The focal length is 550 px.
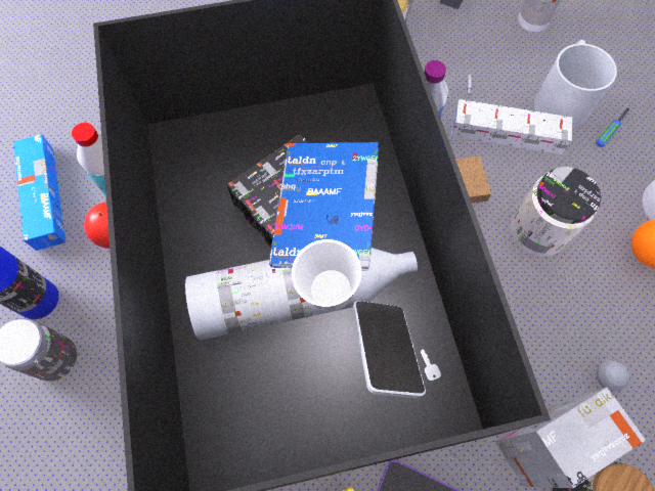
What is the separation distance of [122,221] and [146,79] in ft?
0.944

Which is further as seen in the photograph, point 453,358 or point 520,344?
point 453,358

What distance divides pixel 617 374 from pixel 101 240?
0.728 metres

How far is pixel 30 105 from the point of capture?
0.942 metres

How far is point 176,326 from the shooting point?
787 mm

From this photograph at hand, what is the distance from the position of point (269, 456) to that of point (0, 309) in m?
0.446

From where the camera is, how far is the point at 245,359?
30.27 inches

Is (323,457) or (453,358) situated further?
(453,358)

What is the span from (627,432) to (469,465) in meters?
0.209

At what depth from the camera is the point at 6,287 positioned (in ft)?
2.269

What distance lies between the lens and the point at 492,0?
1034 millimetres

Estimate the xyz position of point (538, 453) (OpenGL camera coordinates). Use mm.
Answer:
(231, -228, -605)

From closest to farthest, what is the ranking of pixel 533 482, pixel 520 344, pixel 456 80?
pixel 520 344 < pixel 533 482 < pixel 456 80

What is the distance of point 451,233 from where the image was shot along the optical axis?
693 mm

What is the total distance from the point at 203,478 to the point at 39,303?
328 millimetres

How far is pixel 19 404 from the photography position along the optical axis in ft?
2.456

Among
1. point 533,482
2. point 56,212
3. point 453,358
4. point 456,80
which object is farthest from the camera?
point 456,80

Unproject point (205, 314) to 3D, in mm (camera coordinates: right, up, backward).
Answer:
(-157, -89, -711)

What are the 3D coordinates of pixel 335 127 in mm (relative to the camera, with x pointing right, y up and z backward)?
(13, 197, -920)

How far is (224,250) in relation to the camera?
0.834m

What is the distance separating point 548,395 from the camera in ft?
2.467

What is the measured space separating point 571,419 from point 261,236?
0.483 metres

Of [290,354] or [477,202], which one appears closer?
[290,354]
